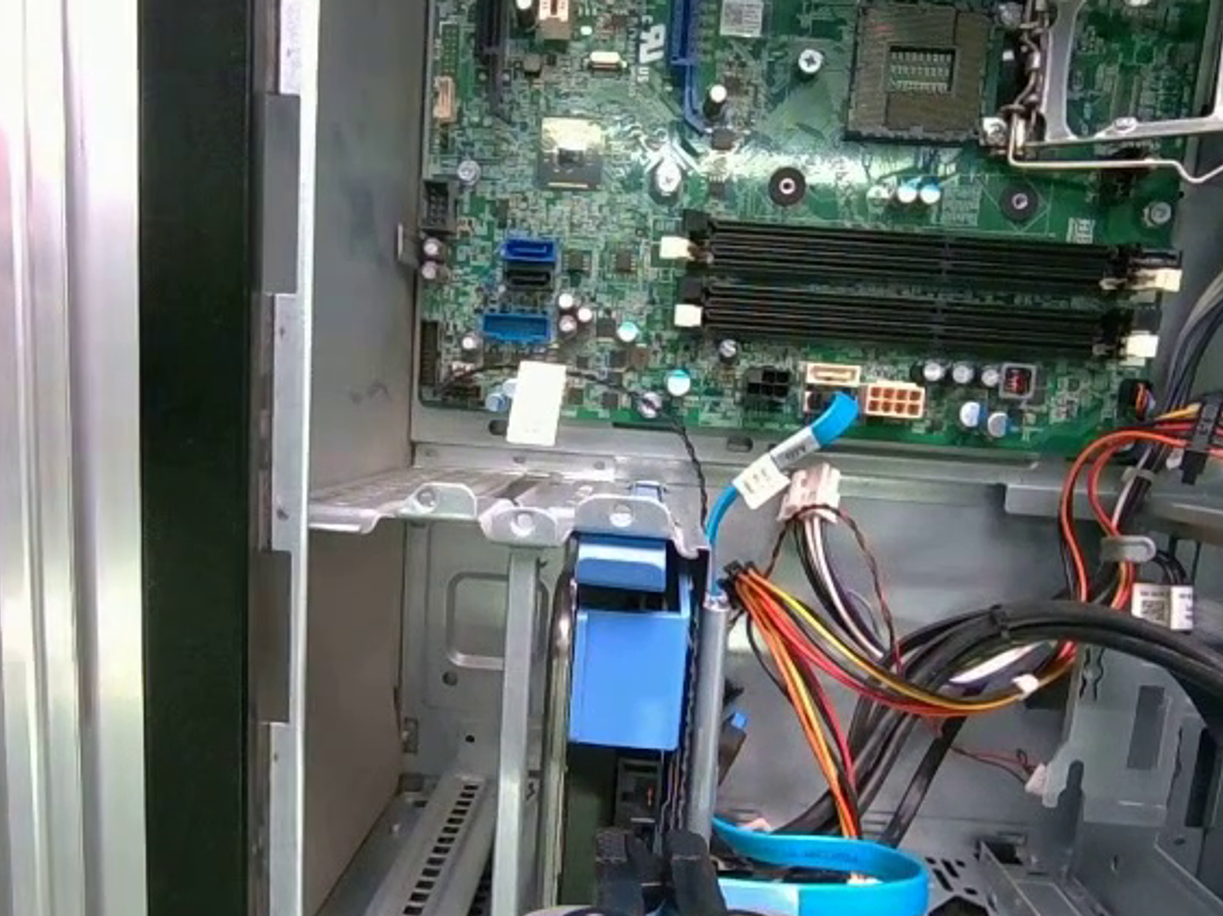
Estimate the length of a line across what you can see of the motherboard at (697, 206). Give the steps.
True span ≈ 24.7 cm
Edge pixels: (423, 191), (1170, 234)
Span in the image = sqrt((1170 - 423)^2 + (234 - 191)^2) = 748 px
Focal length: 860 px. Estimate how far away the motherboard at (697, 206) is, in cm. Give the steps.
Distance from the camera = focal length * true span / span in the image = 860 * 24.7 / 748 = 28.4 cm
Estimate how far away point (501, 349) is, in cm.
29.5
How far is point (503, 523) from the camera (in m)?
0.16
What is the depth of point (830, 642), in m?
0.25
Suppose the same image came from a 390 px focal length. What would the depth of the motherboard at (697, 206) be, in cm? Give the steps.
Distance from the camera = focal length * true span / span in the image = 390 * 24.7 / 748 = 12.9 cm
